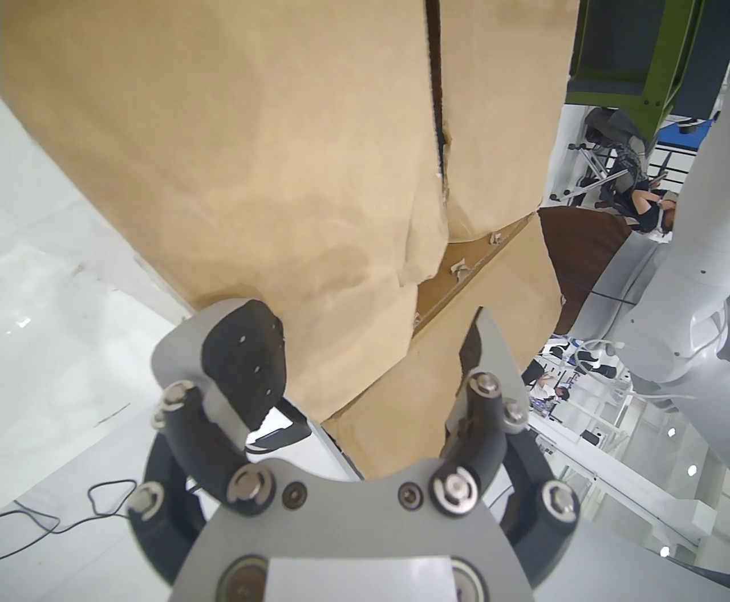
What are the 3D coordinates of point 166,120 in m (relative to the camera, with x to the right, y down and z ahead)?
(-0.049, -0.048, 0.066)

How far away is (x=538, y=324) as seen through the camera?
0.910 ft

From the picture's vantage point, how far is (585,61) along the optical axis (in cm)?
82.3

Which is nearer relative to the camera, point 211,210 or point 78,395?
point 211,210

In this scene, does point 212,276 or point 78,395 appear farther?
point 78,395

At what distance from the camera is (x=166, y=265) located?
0.08 meters

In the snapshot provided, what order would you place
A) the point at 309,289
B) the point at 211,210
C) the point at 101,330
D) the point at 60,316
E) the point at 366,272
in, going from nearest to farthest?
the point at 211,210, the point at 309,289, the point at 366,272, the point at 60,316, the point at 101,330

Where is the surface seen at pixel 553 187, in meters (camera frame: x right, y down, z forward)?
(1.961, -1.148, 2.590)

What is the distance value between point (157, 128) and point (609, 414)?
267.01 inches

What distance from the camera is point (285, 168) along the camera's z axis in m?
0.09

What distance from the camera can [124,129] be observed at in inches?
2.44

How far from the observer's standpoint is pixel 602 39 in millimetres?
759

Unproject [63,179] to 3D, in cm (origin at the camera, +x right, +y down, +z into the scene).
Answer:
(-18.8, -8.0, 15.9)

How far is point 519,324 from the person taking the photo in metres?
0.26

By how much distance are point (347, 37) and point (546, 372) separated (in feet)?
19.26

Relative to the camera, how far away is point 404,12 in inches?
3.62

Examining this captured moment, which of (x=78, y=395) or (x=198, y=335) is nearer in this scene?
(x=198, y=335)

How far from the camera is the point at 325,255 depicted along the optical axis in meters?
0.12

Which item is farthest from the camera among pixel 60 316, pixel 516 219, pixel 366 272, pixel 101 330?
pixel 516 219

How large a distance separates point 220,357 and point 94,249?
0.596ft

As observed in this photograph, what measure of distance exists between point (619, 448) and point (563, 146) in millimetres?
5006

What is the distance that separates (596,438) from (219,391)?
22.573 feet

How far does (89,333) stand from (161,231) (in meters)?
0.21
